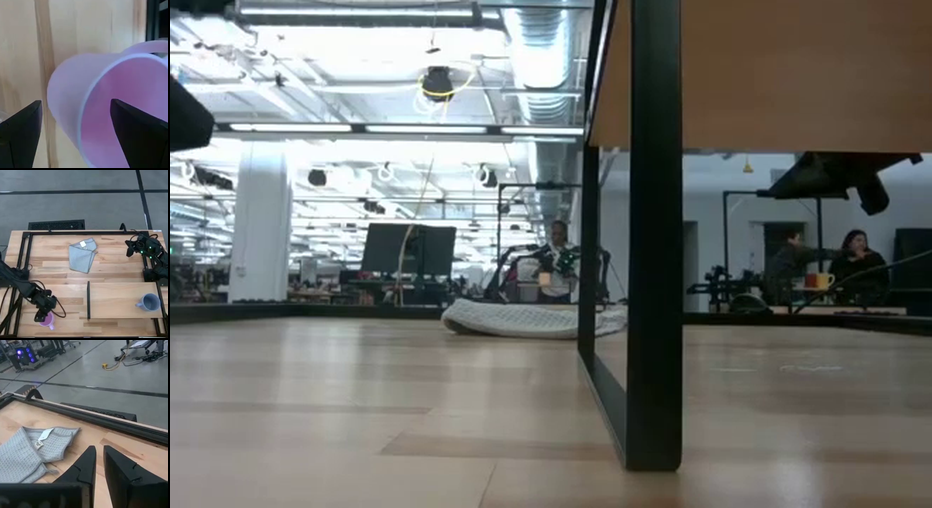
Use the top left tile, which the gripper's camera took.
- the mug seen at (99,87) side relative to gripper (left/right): Right
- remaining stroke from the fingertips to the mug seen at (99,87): 75 mm
